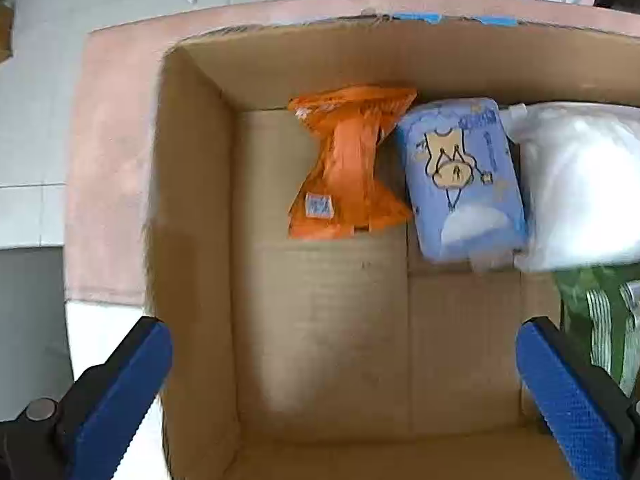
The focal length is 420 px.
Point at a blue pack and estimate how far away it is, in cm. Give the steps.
Position in the image: (463, 186)
Edge pixels: (445, 101), (477, 255)
Span in pixels = sqrt((477 - 445)^2 + (255 - 101)^2) = 157 px
True span: about 10.1 cm
Distance from the camera = focal length * true span / span in pixels = 420 * 10.1 / 157 = 27.0 cm
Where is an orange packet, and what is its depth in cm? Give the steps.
Position in the image: (340, 198)
Edge pixels: (351, 87), (352, 233)
Span in pixels = sqrt((352 - 351)^2 + (233 - 87)^2) = 146 px
True span: about 9.2 cm
Distance from the camera = focal length * true span / span in pixels = 420 * 9.2 / 146 = 26.5 cm
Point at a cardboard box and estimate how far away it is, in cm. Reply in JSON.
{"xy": [344, 394], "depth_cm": 27.4}
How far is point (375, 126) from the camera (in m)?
0.241
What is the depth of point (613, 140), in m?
0.229
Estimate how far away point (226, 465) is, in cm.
22.6
